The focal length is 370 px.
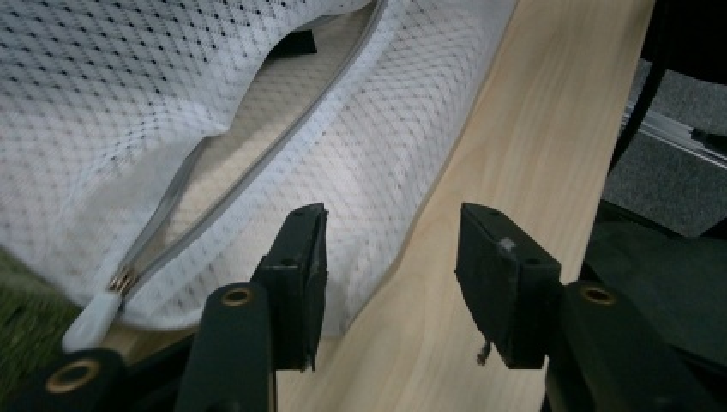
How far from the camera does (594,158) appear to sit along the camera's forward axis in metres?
0.188

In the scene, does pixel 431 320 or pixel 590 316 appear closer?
pixel 590 316

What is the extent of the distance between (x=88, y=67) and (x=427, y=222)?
0.157m

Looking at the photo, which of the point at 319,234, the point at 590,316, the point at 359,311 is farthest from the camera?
the point at 359,311

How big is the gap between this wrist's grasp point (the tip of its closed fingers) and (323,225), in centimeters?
2.6

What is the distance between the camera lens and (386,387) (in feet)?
0.451

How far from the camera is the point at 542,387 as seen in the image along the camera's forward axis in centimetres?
14.2

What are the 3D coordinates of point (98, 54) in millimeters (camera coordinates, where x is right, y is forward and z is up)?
(-108, 151, 62)

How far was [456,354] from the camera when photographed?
0.144m

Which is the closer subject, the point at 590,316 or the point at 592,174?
the point at 590,316

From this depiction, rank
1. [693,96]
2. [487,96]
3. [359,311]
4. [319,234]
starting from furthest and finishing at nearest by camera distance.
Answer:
1. [693,96]
2. [487,96]
3. [359,311]
4. [319,234]

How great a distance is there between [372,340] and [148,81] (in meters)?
0.143

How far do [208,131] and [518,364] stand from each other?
0.479ft

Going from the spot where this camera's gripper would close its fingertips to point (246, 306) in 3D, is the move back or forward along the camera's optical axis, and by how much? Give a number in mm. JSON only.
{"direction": "back", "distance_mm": 48}

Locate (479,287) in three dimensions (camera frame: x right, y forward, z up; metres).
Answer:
(0.028, 0.088, -0.020)

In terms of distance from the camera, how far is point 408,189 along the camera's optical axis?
162 millimetres

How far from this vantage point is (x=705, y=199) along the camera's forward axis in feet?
3.120

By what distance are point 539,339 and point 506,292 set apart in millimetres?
11

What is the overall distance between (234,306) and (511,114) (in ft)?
0.589

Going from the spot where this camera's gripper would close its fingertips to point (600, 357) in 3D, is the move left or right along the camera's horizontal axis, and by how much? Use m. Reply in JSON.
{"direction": "right", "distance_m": 0.024}

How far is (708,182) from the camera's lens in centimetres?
97.4

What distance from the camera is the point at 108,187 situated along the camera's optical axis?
0.138 m

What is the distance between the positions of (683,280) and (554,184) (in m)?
0.089

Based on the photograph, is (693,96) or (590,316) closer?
(590,316)

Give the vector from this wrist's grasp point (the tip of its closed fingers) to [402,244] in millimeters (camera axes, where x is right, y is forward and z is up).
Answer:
(7, 47, -10)

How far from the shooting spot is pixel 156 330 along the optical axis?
0.138 meters

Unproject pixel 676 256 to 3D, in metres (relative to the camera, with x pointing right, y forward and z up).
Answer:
(0.172, 0.202, -0.028)
